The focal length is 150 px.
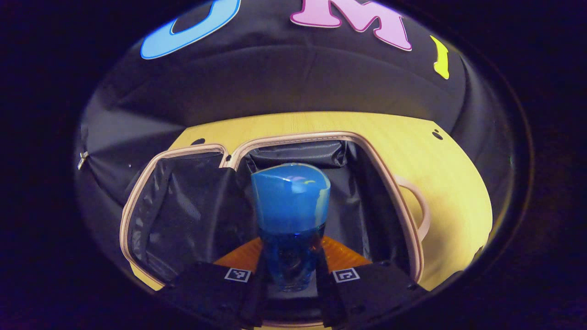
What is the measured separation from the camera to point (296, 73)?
29.4cm

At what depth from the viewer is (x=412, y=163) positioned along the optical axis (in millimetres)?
287

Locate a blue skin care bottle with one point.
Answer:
[290, 201]

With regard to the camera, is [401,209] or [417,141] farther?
[417,141]

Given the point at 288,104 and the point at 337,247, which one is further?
the point at 288,104

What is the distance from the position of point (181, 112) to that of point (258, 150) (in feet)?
1.25

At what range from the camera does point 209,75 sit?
25.8cm

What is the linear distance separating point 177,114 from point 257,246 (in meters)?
0.53

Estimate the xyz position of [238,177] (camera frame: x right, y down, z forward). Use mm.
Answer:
(-84, 17, 214)

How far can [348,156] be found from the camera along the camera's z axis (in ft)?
0.85

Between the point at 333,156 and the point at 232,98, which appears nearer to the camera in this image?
the point at 333,156

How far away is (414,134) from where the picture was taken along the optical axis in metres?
0.38

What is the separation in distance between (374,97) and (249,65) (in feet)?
1.23

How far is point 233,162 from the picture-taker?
216mm

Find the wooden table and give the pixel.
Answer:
[440,183]

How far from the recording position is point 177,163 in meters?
0.24

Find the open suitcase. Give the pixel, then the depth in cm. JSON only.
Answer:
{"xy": [399, 201], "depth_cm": 14.0}

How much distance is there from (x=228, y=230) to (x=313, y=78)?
406mm

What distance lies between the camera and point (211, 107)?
1.214 feet

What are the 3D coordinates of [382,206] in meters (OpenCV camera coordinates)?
(0.123, 0.060, 0.168)

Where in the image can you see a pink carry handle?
(426, 215)
